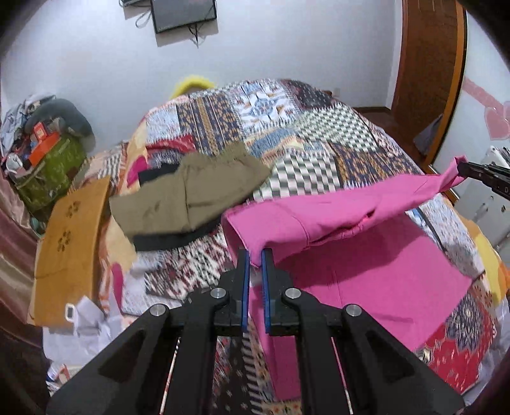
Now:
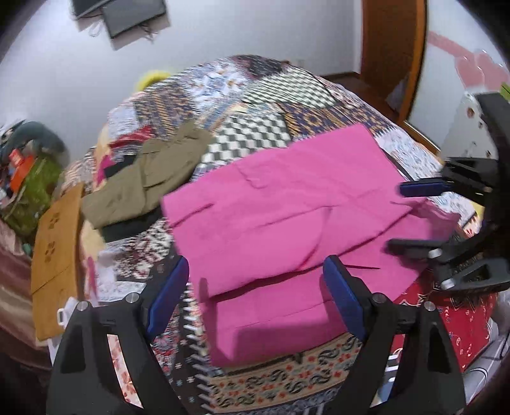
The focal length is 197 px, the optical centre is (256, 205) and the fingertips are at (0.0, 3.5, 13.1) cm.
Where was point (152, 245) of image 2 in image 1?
[192, 267]
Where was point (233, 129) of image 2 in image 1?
[292, 167]
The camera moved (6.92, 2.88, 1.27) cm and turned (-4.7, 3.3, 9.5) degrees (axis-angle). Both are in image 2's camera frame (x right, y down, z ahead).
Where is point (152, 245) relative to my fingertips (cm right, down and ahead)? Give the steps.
Match in image 1: (192, 267)
Lens distortion: too large to triangulate
Depth by eye ≈ 30.6 cm
Right of the camera ≈ -18.2 cm
Down from the camera ≈ 7.0 cm
From the fingertips = (right, down, depth) − fingertips = (-18.2, 7.0, 30.6) − (0.0, 3.5, 13.1) = (-18.2, 3.5, 17.5) cm
Between the fingers? no
